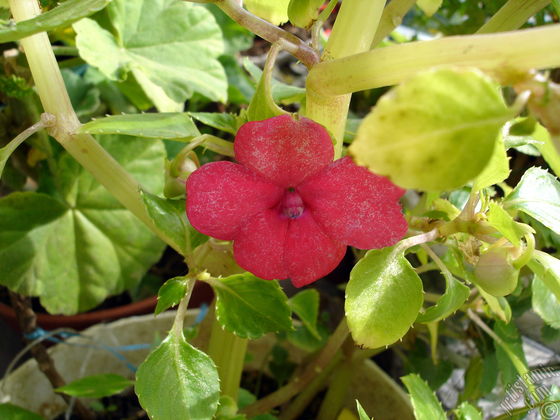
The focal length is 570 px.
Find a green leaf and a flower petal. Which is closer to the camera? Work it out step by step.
Green leaf: pixel (432, 130), depth ≈ 7.6 cm
Flower petal: pixel (355, 205), depth ≈ 11.0 cm
Depths: 7.6 < 11.0
Closer to the camera: green leaf
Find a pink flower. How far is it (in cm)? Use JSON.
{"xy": [292, 202], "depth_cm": 11.5}
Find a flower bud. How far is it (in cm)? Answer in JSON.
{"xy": [498, 270], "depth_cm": 11.0}
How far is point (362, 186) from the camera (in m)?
0.11
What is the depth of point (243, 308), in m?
0.13
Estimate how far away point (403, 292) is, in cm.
11.6
